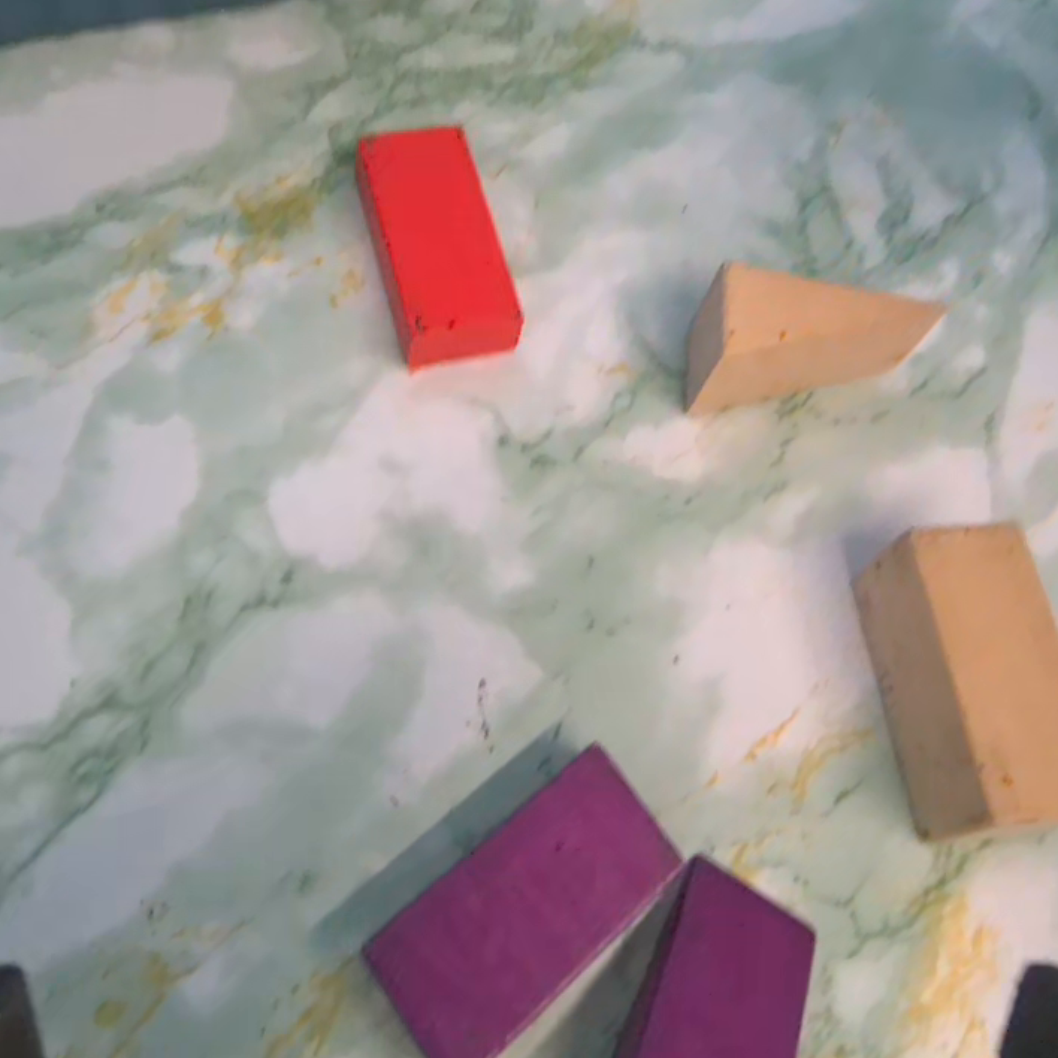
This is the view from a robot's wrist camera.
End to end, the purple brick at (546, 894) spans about 5.9 cm.
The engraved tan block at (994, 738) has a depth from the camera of 20.5 cm.
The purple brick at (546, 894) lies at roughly 19.4 cm from the camera.
